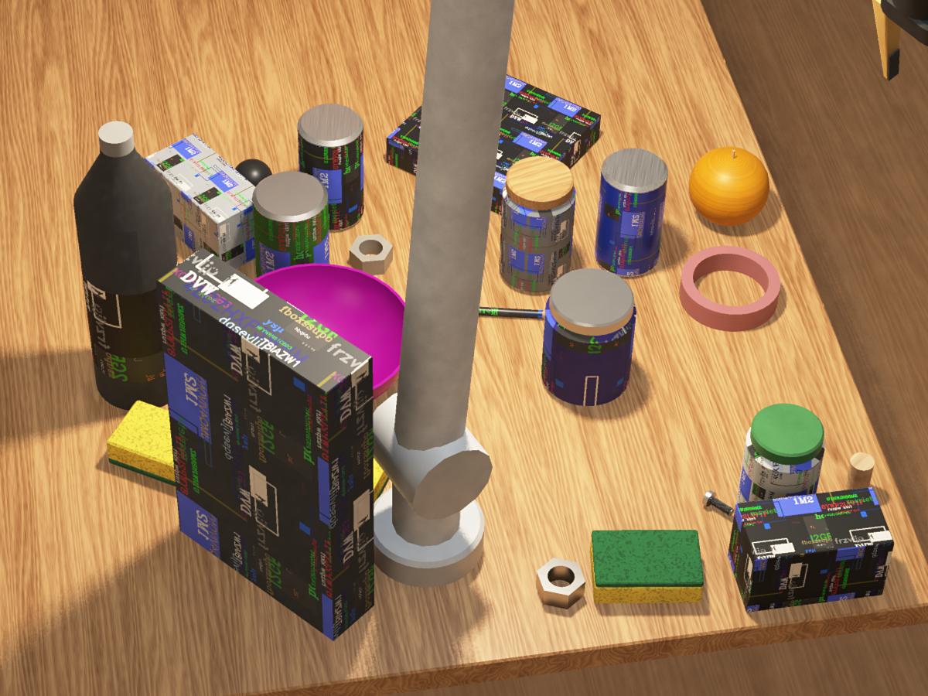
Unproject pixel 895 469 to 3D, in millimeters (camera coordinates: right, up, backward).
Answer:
(589, -166, -3273)

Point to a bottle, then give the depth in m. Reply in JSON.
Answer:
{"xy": [124, 267], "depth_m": 2.149}

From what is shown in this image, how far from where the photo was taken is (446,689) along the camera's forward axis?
299.9cm

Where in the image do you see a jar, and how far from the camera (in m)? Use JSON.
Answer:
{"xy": [588, 337], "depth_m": 2.233}

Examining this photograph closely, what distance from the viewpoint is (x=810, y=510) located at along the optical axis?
211.8 centimetres

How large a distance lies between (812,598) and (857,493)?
0.102 metres

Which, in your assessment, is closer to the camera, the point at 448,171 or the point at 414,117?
the point at 448,171

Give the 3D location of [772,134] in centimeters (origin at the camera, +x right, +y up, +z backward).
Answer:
(48.5, 33.6, -376.2)

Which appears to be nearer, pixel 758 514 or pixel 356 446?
pixel 356 446

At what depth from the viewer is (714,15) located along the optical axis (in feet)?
13.024

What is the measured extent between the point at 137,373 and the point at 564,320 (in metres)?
0.403

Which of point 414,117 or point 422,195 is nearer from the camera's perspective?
point 422,195

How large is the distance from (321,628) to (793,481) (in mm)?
439

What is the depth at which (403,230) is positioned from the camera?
8.105 ft

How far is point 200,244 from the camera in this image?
95.15 inches

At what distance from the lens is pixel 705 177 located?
96.13 inches

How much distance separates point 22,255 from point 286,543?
545 mm

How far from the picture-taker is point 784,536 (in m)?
2.097

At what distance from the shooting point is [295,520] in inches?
79.58
